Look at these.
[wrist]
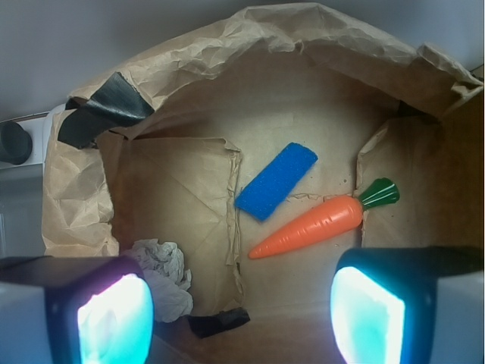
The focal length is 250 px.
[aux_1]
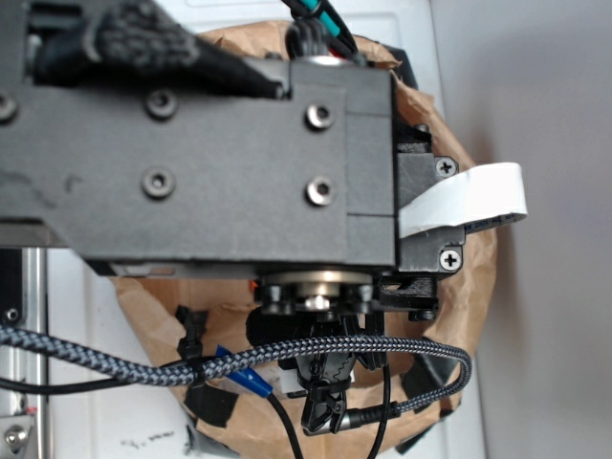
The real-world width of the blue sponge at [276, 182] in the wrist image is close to 2.8 centimetres.
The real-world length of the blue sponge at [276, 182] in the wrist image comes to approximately 7.0 centimetres.
